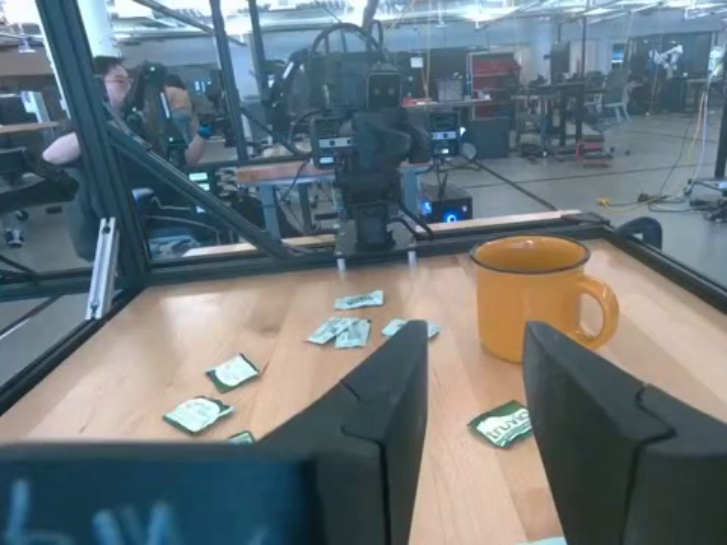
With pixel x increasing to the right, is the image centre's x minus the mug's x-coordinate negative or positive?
negative

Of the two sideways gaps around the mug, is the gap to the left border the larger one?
yes

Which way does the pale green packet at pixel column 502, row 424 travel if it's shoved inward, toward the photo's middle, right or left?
left

